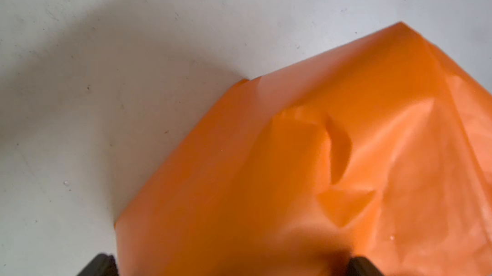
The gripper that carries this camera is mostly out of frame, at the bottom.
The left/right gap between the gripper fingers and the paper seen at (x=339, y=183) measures 1.2in to the right.
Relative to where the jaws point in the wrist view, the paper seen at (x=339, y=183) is 1.1in up.
